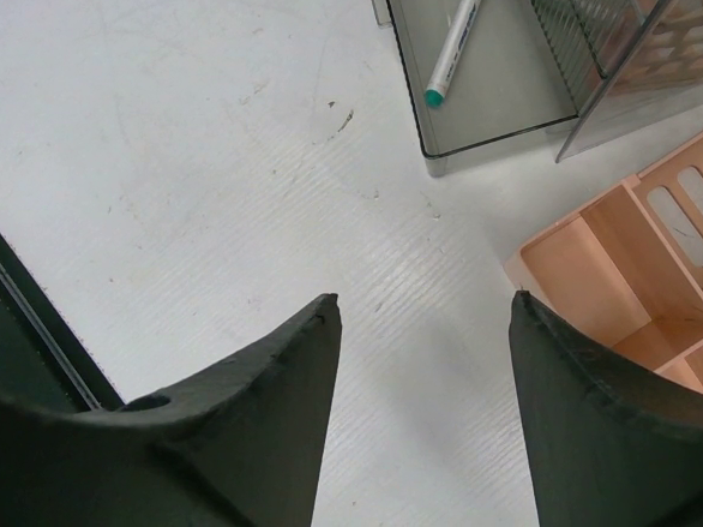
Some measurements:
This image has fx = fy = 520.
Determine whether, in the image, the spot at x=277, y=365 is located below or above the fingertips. In the image, the spot at x=277, y=365 is below the fingertips.
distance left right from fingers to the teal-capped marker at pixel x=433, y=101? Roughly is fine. The left/right displacement of the teal-capped marker at pixel x=433, y=101 relative to the tool tip is 4 millimetres right.
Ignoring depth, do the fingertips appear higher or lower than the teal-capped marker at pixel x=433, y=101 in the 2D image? In the 2D image, the fingertips appear lower than the teal-capped marker at pixel x=433, y=101.
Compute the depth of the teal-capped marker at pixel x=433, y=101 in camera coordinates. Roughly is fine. The distance between the lens and the teal-capped marker at pixel x=433, y=101 is 335 millimetres.
